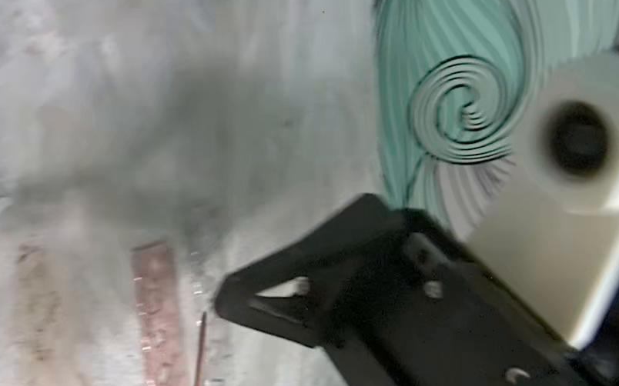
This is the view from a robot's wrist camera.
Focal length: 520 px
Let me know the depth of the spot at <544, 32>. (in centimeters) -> 66 cm
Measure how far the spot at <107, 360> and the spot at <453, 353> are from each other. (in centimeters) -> 14 cm
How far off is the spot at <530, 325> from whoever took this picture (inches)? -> 8 in
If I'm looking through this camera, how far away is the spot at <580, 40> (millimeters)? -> 656 mm
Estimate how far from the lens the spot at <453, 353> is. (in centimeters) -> 21 cm
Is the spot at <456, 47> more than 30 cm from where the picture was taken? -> yes
